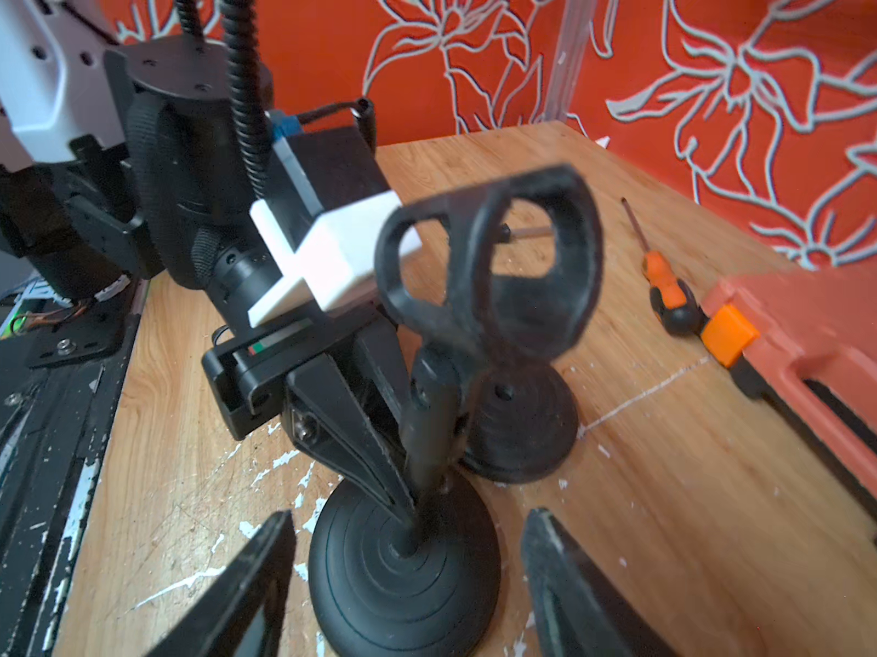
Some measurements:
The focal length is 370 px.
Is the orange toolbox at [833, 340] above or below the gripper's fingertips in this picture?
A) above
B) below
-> A)
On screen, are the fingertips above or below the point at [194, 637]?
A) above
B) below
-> A)
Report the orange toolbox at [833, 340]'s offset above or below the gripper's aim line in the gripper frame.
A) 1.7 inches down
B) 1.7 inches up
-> A)
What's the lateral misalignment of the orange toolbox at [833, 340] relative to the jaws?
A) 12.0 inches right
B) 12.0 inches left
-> A)
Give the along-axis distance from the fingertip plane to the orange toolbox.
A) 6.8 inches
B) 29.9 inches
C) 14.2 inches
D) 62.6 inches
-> A)
